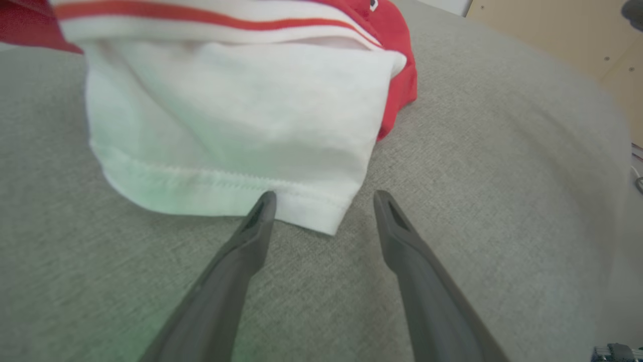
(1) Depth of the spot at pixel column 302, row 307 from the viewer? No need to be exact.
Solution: 0.09 metres.
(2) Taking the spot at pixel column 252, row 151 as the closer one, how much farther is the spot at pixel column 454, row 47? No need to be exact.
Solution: 0.18 metres.
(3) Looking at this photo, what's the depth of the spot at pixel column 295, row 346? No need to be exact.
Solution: 0.08 metres.
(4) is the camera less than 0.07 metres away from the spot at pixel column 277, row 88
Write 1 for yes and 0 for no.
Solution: 0
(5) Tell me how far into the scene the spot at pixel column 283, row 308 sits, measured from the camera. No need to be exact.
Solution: 0.09 metres.
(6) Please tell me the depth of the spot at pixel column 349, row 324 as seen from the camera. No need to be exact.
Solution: 0.09 metres.
